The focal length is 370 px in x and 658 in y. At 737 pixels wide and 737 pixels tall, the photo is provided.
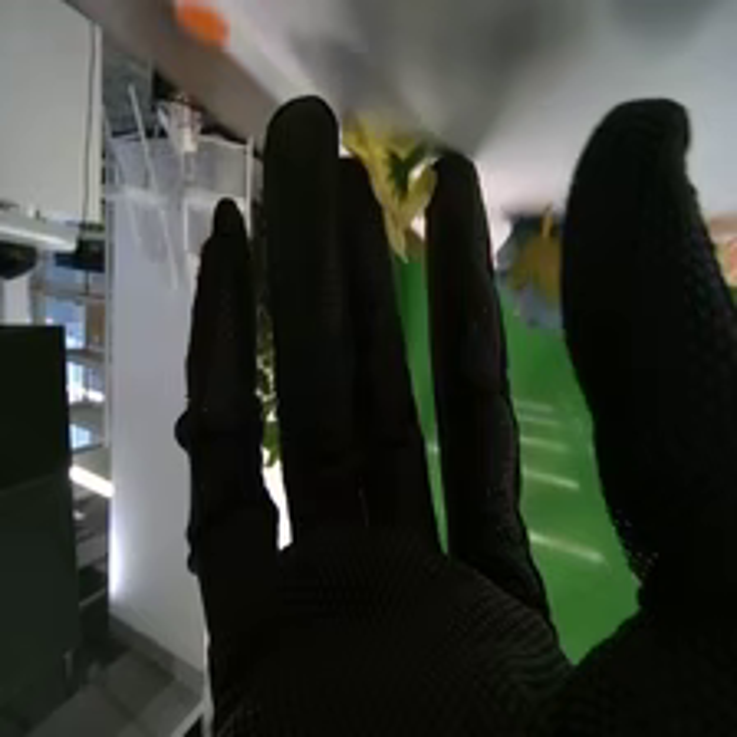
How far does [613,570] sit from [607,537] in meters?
0.059

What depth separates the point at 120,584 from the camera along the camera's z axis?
133.94 inches

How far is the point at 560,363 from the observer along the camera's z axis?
3.914 ft

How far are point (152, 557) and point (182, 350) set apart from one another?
3.613 feet

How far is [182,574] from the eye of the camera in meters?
3.176

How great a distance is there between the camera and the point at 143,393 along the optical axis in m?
3.246

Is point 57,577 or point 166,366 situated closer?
point 57,577

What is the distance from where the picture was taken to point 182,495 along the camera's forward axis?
3.148 meters

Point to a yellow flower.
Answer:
(396, 179)

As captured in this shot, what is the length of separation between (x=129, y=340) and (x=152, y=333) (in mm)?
270

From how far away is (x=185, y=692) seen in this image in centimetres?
320.9

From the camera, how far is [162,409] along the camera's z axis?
318.5 cm

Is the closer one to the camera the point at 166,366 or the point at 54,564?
the point at 54,564

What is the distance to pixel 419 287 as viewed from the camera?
1371mm

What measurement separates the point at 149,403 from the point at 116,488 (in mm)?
617

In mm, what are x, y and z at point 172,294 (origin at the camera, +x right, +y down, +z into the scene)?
(-1681, -339, 3115)

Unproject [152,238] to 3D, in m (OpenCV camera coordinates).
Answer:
(-1.818, -0.595, 3.061)
